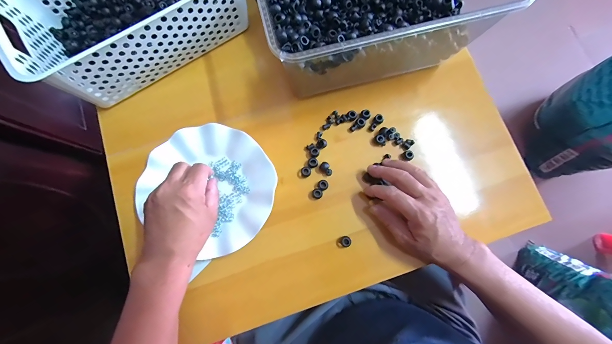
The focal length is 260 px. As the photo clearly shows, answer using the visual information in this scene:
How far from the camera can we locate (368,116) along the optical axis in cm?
39.6

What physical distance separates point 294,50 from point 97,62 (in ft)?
0.793

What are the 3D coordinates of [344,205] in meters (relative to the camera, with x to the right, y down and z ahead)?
(0.057, 0.050, 0.385)

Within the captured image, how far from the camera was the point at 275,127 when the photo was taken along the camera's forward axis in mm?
403

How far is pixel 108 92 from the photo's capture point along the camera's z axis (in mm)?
373

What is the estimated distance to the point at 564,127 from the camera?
745 millimetres

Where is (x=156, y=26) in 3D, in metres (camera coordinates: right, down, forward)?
(-0.185, -0.181, 0.322)

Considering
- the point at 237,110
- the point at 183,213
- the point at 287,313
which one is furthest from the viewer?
the point at 237,110

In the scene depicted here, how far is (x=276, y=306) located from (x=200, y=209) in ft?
0.576

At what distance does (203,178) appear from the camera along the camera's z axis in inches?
12.53

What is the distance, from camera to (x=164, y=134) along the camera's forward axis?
43.0 cm

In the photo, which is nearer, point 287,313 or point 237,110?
point 287,313

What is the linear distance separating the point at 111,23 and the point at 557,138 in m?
1.128

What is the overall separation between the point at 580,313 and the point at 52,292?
1.157 metres

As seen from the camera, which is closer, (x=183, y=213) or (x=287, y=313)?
(x=183, y=213)

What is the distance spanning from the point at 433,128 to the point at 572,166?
2.241 ft

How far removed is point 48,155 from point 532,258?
1369 mm

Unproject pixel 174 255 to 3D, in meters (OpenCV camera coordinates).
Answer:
(-0.144, 0.091, 0.284)

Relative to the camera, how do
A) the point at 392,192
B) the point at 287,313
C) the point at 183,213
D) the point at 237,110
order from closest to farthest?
the point at 183,213, the point at 392,192, the point at 287,313, the point at 237,110

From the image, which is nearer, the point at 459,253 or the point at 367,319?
the point at 459,253

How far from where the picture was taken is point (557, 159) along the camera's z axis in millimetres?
829

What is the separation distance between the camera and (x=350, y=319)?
41.6 centimetres

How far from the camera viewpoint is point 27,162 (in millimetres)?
581
